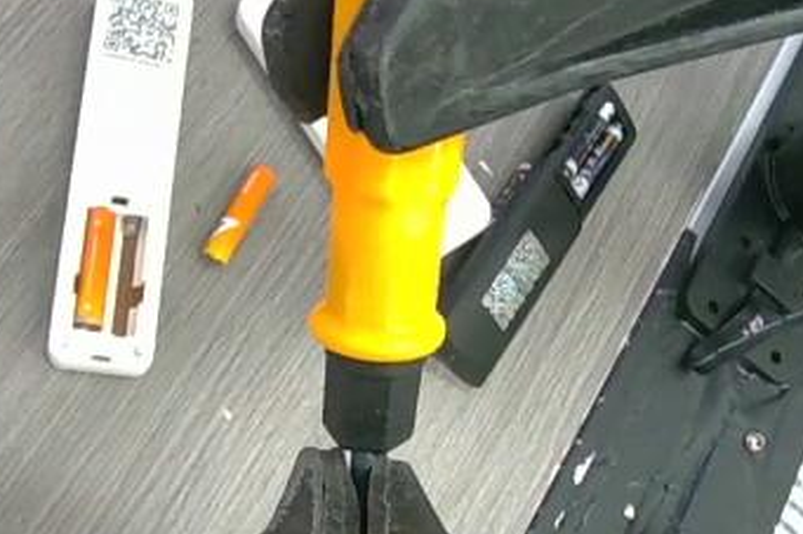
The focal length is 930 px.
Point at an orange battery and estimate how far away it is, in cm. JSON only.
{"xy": [255, 189], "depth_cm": 35.8}
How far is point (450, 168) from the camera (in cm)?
11.9
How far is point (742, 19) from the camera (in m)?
0.117
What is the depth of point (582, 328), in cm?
40.8
